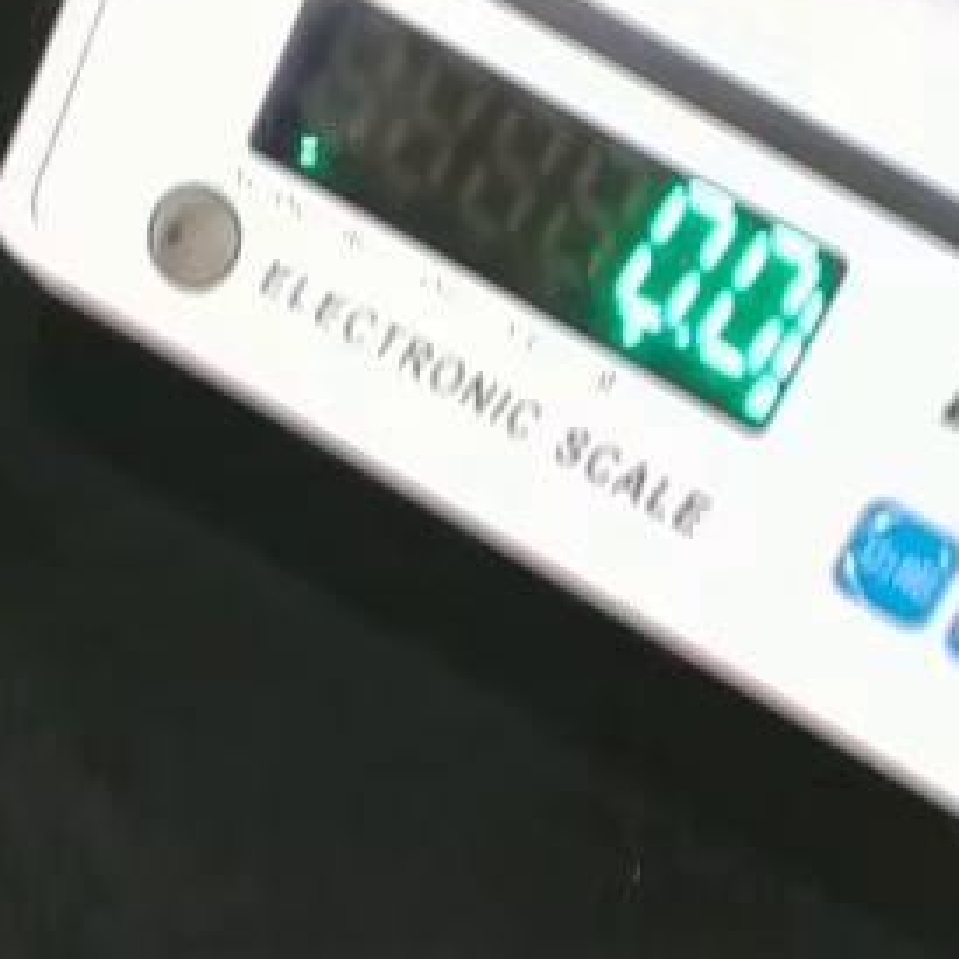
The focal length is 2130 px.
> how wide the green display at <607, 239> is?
2.4 centimeters
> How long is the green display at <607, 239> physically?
7.6 centimeters
